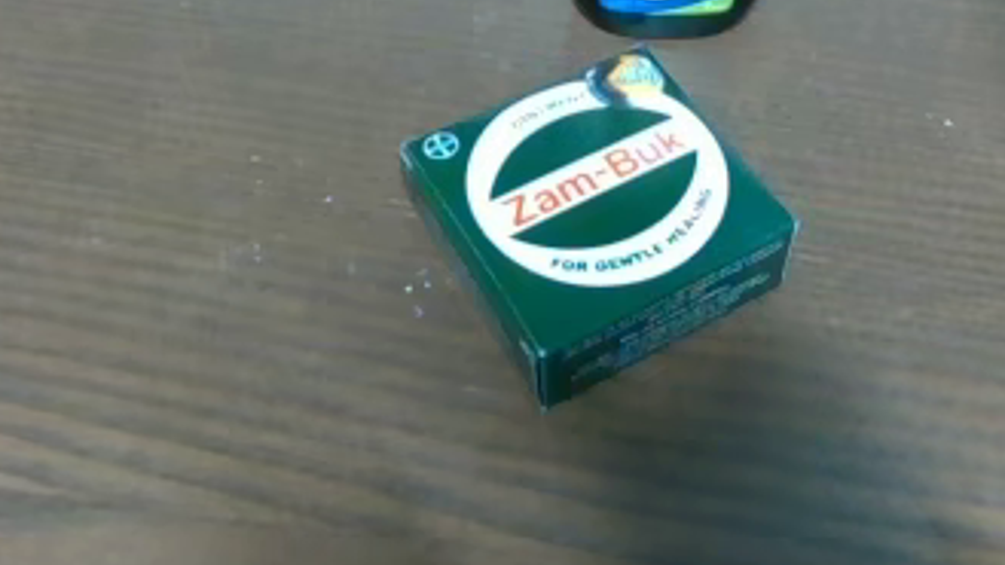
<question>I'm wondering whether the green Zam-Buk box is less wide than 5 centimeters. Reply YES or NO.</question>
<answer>NO.</answer>
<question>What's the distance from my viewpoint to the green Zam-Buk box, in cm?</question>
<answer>20.9</answer>
